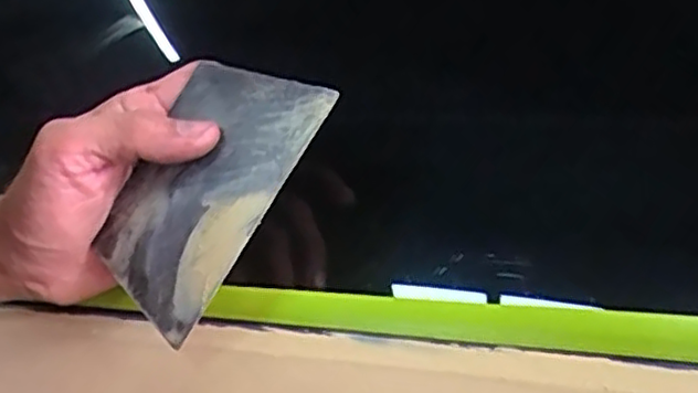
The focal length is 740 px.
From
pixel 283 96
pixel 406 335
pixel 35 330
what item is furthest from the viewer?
pixel 35 330

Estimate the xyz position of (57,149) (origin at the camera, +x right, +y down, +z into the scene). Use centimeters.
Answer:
(-12.2, -2.0, 31.3)

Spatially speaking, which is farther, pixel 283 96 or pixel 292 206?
pixel 292 206

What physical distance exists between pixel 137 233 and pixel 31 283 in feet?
0.194

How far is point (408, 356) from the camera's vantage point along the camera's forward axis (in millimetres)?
286

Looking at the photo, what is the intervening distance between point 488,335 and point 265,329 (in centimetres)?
9.6

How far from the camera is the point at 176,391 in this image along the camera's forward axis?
0.309 metres

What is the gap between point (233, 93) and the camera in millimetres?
340

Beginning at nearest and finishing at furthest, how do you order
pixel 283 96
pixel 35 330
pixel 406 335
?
pixel 406 335
pixel 283 96
pixel 35 330

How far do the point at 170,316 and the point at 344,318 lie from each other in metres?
0.072

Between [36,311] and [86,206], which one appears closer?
[86,206]

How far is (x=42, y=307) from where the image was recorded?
37.6cm

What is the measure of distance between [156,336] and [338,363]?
0.091 metres

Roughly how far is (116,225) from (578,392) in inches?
8.43

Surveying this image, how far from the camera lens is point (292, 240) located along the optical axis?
0.391m

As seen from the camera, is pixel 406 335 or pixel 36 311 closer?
pixel 406 335

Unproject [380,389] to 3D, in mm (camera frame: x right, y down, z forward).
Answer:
(12, 73, 283)

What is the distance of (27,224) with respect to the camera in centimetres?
32.3

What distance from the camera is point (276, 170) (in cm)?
30.8

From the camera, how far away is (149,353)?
0.328 m

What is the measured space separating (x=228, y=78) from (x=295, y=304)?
0.358 ft

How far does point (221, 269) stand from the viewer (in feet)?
1.000

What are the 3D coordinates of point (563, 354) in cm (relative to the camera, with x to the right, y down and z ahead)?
(7.6, 5.6, 26.3)
